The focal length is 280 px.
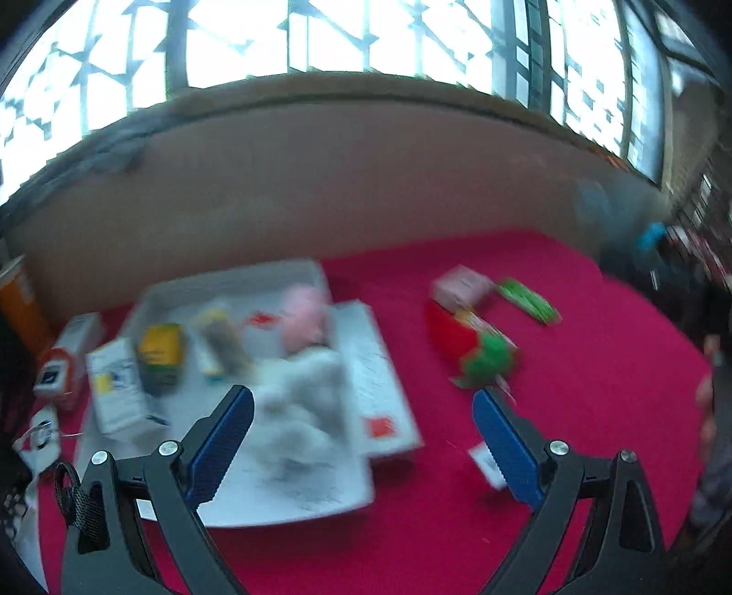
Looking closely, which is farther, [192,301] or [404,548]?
[192,301]

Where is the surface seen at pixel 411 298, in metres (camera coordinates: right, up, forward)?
(0.063, 0.012, 0.362)

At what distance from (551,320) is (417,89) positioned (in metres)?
0.430

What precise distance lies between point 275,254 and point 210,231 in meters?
0.109

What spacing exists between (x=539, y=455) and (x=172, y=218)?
0.450m

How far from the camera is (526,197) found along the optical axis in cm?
54.2

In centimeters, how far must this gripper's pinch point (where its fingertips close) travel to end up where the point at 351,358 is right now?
11.5

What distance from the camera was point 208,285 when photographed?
347mm

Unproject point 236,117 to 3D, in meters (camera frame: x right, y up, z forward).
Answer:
(-0.169, 0.252, 0.284)

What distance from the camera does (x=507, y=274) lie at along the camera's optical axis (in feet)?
1.352

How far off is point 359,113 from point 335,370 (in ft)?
1.169

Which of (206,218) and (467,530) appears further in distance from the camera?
(206,218)

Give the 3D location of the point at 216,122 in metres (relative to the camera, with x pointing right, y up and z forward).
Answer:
(-0.194, 0.245, 0.277)

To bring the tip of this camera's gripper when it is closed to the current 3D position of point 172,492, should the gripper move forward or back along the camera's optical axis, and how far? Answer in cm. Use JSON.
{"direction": "back", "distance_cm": 8.4}

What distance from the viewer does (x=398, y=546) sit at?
0.456ft

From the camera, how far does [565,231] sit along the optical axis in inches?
26.36

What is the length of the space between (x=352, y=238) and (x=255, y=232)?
0.520 feet

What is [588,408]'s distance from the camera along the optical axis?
0.681ft

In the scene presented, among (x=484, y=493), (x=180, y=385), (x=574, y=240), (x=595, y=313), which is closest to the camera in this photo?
(x=484, y=493)

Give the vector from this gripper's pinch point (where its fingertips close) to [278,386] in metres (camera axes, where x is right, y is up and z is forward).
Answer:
(-0.057, -0.018, 0.047)

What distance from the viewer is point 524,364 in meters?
0.264

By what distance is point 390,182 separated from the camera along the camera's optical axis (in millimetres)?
420

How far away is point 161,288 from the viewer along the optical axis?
32.4 cm

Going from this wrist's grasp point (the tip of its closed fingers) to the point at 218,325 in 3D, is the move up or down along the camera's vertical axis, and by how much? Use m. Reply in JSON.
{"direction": "up", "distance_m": 0.023}

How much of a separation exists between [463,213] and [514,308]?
24.7cm

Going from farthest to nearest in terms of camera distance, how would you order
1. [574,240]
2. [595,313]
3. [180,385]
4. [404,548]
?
[574,240] > [595,313] > [180,385] > [404,548]

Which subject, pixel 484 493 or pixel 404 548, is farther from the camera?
pixel 484 493
